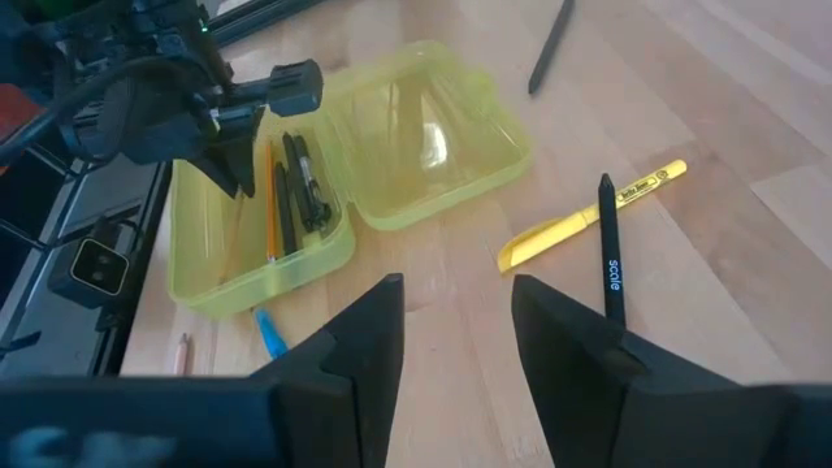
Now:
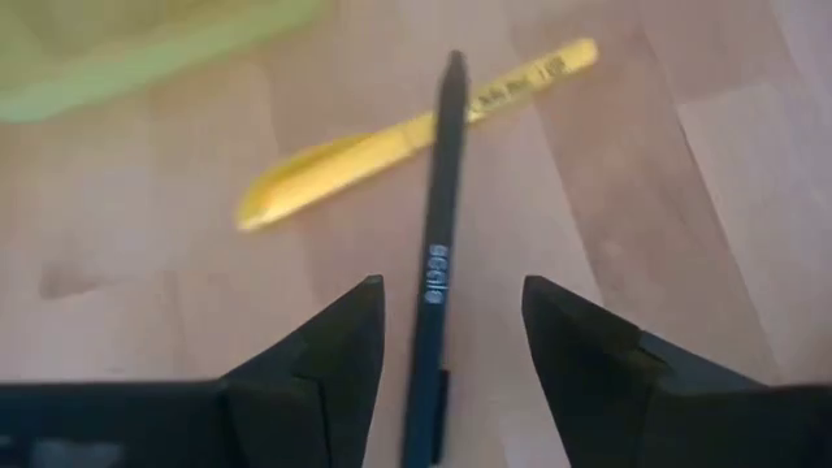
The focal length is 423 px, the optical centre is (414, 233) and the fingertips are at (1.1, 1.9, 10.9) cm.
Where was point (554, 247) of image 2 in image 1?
[687, 266]
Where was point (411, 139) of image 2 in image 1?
[586, 218]
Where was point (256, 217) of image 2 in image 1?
[507, 265]
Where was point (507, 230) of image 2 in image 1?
[654, 258]
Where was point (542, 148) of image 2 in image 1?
[665, 215]
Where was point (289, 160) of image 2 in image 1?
[520, 234]
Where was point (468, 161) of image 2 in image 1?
[621, 227]
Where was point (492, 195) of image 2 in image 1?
[639, 241]
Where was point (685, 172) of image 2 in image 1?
[767, 220]
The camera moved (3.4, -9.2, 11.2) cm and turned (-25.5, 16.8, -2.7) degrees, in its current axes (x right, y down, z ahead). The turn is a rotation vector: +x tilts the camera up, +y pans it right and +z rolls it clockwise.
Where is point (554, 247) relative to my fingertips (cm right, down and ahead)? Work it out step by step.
In image 1: (687, 266)
Lens distortion: small
With the camera's turn undone = (687, 266) rotated by (25.5, -16.8, 2.7) degrees = (547, 87)
Parallax in y = 87 - 247 = -160 px
Pixels from centre = 87 - 233 = -146 px
Depth = (focal length * move down - pixels from centre * move ahead) / parallax = (423 * (-9.2) - (-146) * 11.2) / (-160) = (-3891.6 - (-1635.2)) / (-160) = -2256.4 / (-160) = 14.1 cm
Right of the camera = (x - centre x) * depth / focal length = (554 - 414) * 14.1 / 423 = 4.7 cm
Down from the camera = (y - centre y) * depth / focal length = (247 - 233) * 14.1 / 423 = 0.5 cm
From the fingertips = (right, down, depth) - fingertips = (4.7, 0.5, 14.1) - (1.1, 1.9, 10.9) = (3.6, -1.4, 3.2) cm
Would the fingertips close on that exact spot? no
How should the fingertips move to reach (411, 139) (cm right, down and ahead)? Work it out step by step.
In image 1: (586, 218)
Lens distortion: small
With the camera's turn undone = (586, 218) rotated by (25.5, -16.8, 2.7) degrees = (468, 27)
Parallax in y = 27 - 139 = -112 px
Pixels from centre = 27 - 233 = -206 px
Depth = (focal length * move down - pixels from centre * move ahead) / parallax = (423 * (-9.2) - (-206) * 11.2) / (-112) = (-3891.6 - (-2307.2)) / (-112) = -1584.4 / (-112) = 14.1 cm
Right of the camera = (x - centre x) * depth / focal length = (411 - 414) * 14.1 / 423 = -0.1 cm
Down from the camera = (y - centre y) * depth / focal length = (139 - 233) * 14.1 / 423 = -3.1 cm
From the fingertips = (right, down, depth) - fingertips = (-0.1, -3.1, 14.1) - (1.1, 1.9, 10.9) = (-1.2, -5.0, 3.2) cm
Would the fingertips close on that exact spot? no
